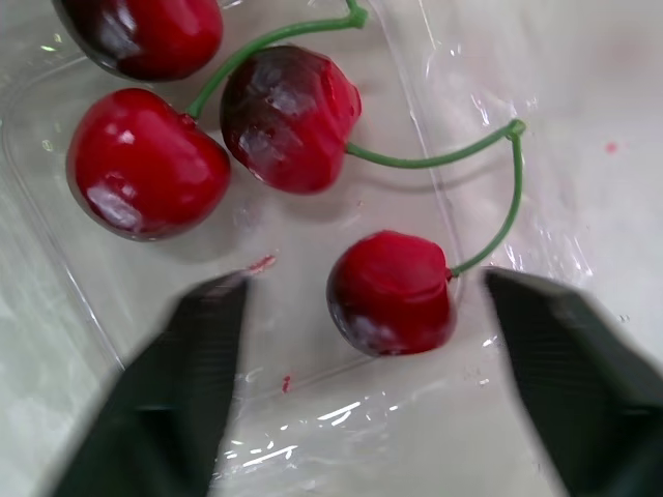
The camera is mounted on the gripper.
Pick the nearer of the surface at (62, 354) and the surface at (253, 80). The surface at (253, 80) sits closer.
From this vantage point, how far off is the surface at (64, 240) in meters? That's 0.102 meters.
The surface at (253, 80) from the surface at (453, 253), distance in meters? Looks like 0.067 meters.
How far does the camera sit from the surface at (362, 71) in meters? Roughly 0.099 meters.
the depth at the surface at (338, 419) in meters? About 0.119 meters.
